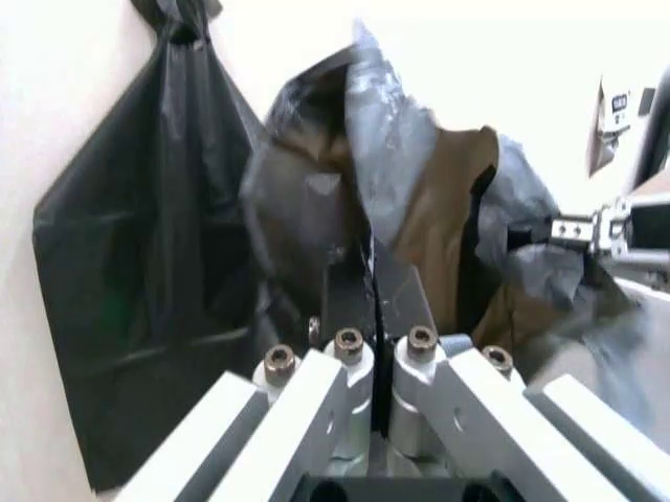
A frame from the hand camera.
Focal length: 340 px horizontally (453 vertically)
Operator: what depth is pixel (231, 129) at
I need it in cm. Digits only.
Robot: 36.7
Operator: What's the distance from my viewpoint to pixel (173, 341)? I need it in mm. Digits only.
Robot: 368
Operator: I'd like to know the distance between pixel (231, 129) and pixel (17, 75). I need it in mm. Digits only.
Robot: 176
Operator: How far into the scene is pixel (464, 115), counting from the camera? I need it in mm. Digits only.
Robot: 691
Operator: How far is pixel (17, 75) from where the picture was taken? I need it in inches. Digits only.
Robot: 11.0
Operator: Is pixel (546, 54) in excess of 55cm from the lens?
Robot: yep
